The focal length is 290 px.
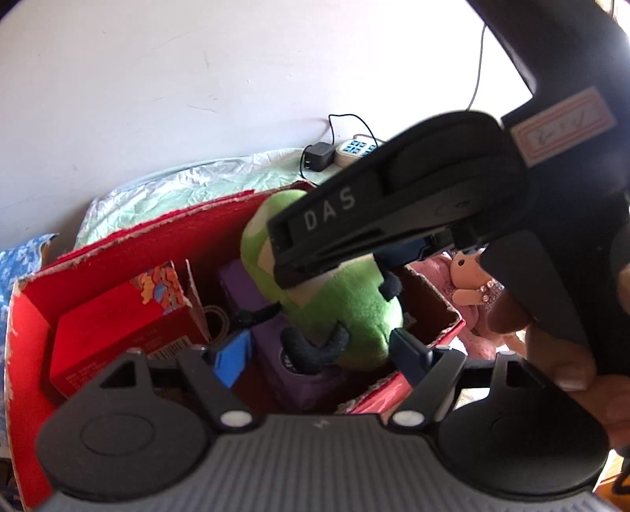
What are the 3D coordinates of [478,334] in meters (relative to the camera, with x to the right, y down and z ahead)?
(0.162, 0.076, 0.272)

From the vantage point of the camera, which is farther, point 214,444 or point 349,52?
point 349,52

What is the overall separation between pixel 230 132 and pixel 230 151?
0.133 feet

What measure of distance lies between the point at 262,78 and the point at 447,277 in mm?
466

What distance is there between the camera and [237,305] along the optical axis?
0.763 feet

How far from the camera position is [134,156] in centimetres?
44.0

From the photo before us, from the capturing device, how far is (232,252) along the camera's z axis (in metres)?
0.258

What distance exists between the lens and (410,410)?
0.064 meters

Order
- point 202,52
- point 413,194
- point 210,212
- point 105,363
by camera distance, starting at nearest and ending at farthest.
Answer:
point 413,194, point 105,363, point 210,212, point 202,52

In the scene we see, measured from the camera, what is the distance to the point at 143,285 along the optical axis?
19.9 cm

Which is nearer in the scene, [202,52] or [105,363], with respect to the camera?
[105,363]

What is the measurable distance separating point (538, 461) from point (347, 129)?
26.23 inches

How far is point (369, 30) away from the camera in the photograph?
458 millimetres

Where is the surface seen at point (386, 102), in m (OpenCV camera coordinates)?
(0.144, -0.371, 0.599)

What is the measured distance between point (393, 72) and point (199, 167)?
1.532 ft

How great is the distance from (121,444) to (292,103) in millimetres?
594

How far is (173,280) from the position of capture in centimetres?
19.7

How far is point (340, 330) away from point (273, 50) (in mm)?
515

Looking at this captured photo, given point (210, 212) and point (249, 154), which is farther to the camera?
point (249, 154)

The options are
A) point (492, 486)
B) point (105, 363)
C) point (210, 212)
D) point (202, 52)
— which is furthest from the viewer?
point (202, 52)

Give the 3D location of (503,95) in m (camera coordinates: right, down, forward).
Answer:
(0.579, -0.540, 0.705)

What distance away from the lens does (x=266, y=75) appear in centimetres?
45.9

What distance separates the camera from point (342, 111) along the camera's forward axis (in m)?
0.574
